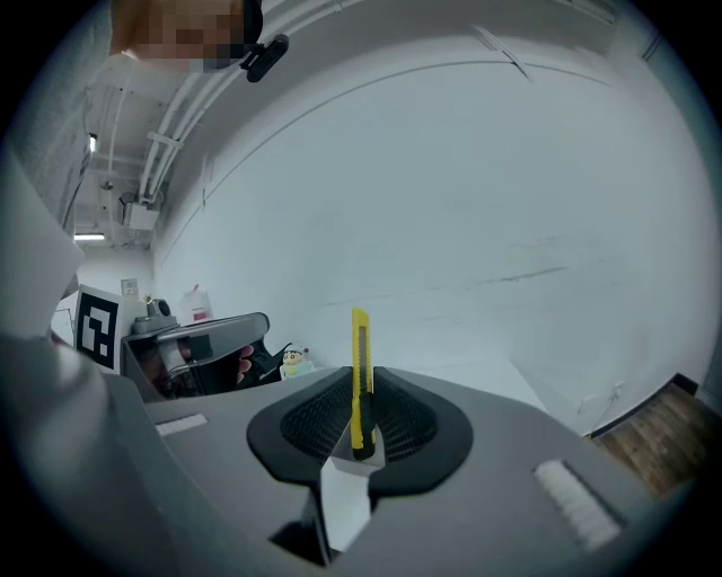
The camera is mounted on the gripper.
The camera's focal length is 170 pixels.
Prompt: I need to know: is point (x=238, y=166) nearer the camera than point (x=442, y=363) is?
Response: no

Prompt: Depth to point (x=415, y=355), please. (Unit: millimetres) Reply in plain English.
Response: Point (x=415, y=355) sits about 625 mm away.

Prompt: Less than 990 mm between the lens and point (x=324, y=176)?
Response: yes

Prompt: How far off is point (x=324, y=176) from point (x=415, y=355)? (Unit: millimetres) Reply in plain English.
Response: 882 mm or so.

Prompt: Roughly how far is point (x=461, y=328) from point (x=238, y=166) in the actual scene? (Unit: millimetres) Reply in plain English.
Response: Best guess: 1723 mm.

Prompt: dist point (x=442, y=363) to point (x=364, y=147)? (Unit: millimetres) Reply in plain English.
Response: Just about 961 mm.

